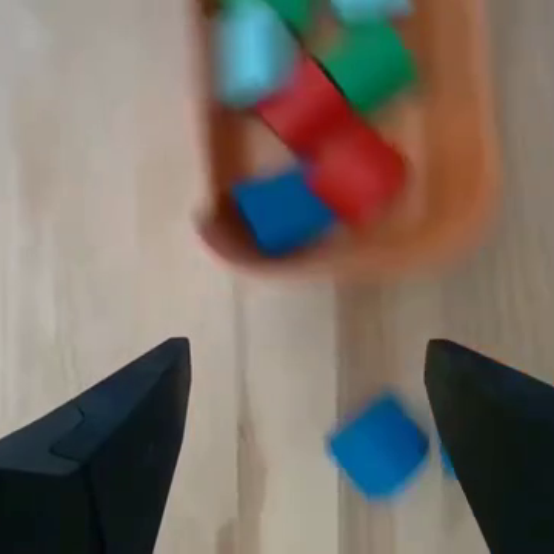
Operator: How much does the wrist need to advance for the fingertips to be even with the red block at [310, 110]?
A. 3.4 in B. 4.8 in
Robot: B
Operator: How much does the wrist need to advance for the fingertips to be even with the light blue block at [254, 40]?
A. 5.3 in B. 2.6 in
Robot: A
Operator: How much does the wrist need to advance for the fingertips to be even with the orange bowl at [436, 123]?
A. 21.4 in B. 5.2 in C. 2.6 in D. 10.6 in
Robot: B
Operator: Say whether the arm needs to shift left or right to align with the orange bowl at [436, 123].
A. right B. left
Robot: A
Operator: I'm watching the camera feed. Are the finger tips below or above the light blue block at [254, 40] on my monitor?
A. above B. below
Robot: B
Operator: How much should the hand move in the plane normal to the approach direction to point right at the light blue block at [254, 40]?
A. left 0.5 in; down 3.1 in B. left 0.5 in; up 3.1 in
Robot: B
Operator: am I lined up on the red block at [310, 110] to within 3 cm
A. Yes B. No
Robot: B
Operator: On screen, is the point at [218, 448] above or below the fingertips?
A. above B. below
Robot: B
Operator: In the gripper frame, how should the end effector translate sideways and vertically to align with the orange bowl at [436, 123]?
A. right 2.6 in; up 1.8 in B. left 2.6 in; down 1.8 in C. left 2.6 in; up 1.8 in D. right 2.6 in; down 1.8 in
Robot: A
